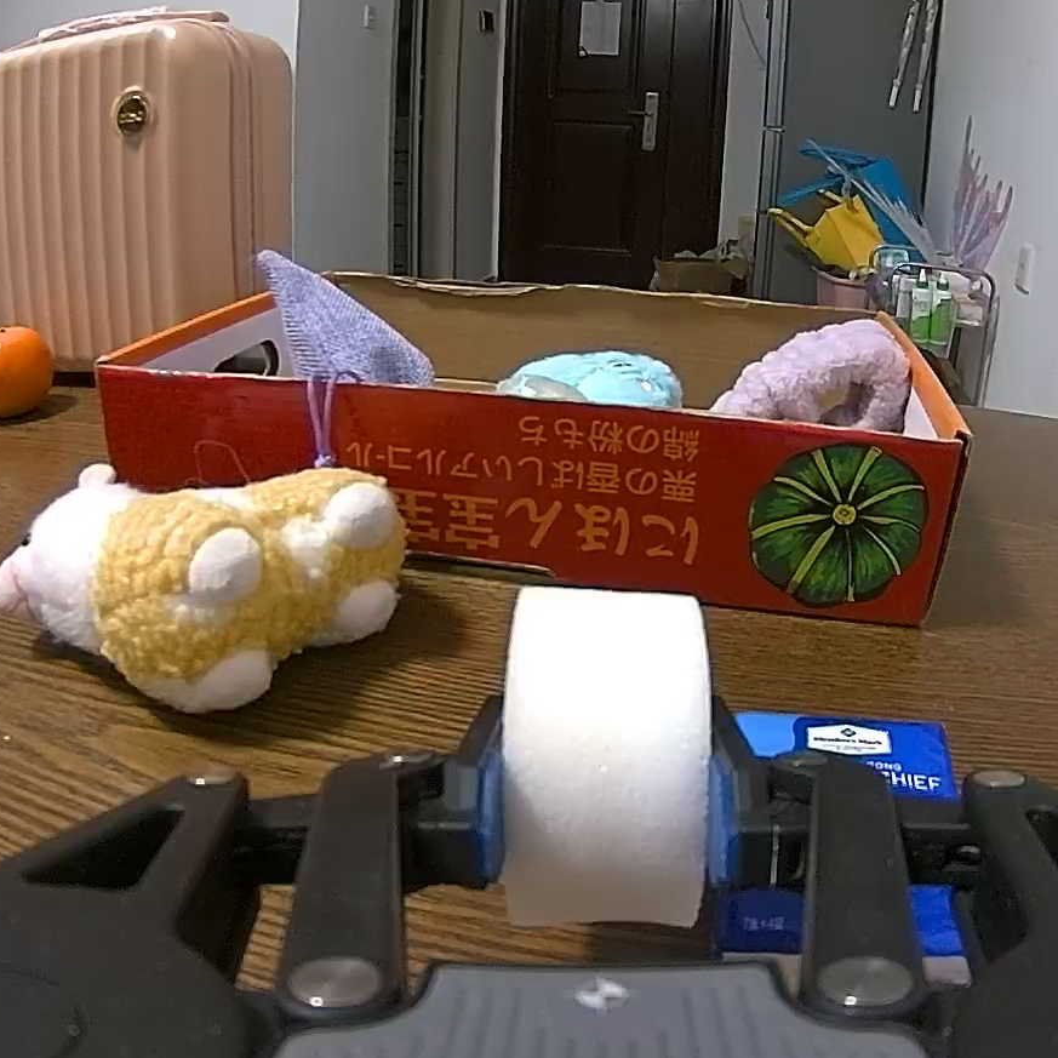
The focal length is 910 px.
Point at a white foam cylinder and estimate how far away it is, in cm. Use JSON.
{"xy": [605, 710], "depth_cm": 11.8}
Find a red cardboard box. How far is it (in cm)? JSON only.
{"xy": [800, 519], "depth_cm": 29.3}
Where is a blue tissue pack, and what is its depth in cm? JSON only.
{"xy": [754, 919], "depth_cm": 14.7}
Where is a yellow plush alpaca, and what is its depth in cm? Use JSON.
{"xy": [194, 590], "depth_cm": 21.4}
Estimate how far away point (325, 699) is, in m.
0.25
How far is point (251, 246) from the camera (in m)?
0.55
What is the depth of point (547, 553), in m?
0.31
